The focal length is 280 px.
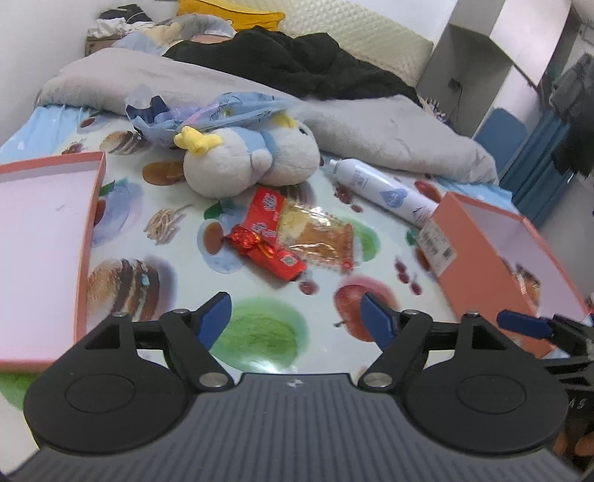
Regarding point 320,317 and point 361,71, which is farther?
point 361,71

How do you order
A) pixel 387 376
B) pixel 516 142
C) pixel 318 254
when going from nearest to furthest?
pixel 387 376
pixel 318 254
pixel 516 142

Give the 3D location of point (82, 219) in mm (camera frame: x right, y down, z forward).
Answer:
(-266, -17, 269)

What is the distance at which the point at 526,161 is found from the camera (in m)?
1.87

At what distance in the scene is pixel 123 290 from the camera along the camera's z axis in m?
0.24

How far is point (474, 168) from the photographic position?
2.647ft

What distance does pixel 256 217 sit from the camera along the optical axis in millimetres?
354

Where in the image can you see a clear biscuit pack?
(315, 234)

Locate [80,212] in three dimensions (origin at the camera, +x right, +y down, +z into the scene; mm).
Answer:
(-275, -26, 275)

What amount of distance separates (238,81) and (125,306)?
557mm

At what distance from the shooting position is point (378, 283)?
36.9 centimetres

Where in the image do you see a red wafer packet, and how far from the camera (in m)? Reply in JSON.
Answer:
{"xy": [268, 231], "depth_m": 0.349}

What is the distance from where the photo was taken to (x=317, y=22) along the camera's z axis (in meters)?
1.43

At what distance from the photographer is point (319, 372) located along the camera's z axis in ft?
0.81

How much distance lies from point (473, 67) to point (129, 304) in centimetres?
256.9

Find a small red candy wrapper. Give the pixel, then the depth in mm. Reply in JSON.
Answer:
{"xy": [245, 238], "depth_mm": 327}

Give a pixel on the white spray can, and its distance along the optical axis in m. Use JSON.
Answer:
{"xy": [383, 190], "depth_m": 0.485}

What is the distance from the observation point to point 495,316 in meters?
0.29

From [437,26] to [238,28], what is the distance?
151.9cm

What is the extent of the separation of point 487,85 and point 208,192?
225.8 centimetres

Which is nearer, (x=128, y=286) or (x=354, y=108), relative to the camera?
(x=128, y=286)

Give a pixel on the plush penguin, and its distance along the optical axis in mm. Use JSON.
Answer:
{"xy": [249, 163], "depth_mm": 342}
